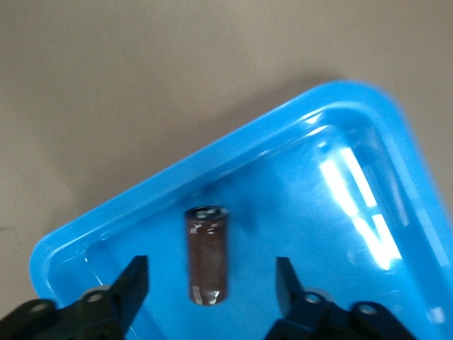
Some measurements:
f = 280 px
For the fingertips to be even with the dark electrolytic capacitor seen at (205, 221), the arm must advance 0.7 centimeters.
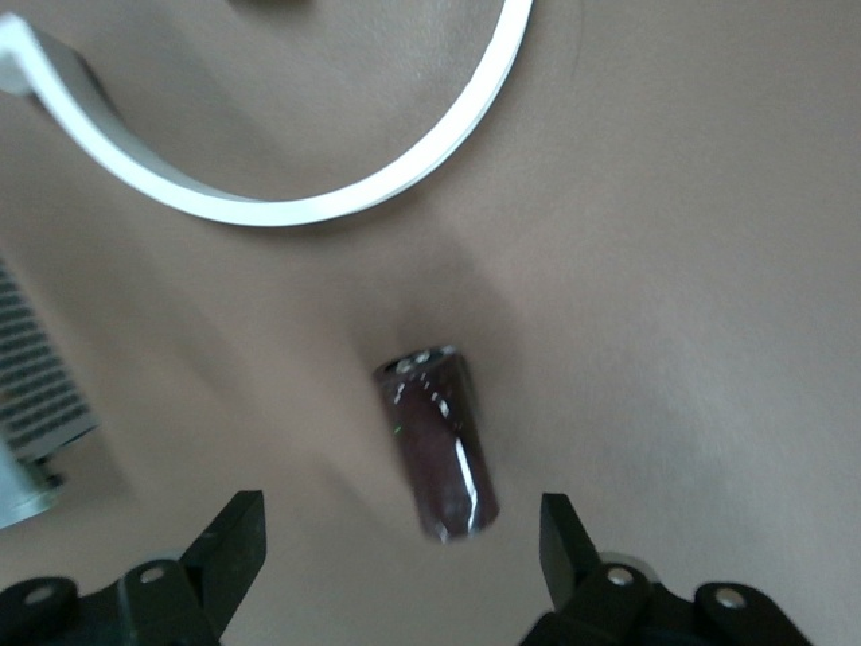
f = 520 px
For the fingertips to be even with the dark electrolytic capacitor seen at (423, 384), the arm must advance 1.0 centimeters.
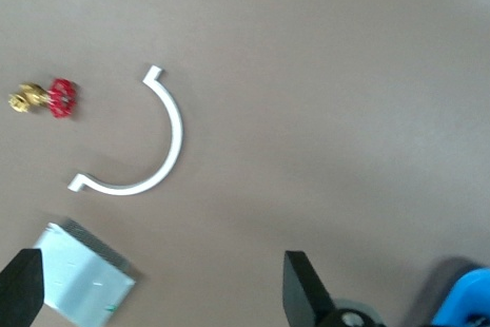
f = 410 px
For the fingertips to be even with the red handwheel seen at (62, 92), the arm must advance 35.7 centimeters.
